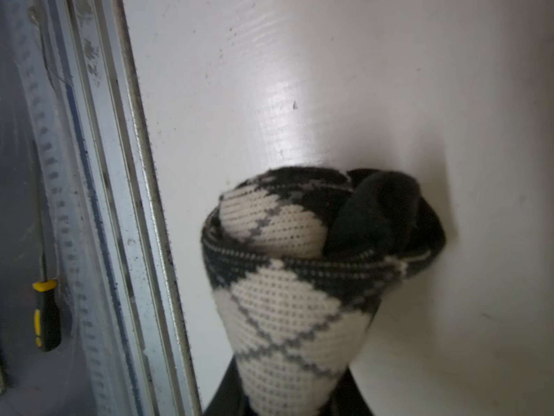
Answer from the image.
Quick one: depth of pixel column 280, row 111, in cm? 11 centimetres
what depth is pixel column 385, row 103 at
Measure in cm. 9 centimetres
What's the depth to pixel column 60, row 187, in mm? 197 millimetres
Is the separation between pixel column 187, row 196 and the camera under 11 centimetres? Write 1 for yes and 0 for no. 0
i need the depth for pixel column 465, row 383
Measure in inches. 4 inches
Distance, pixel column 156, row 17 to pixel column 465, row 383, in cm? 22 centimetres
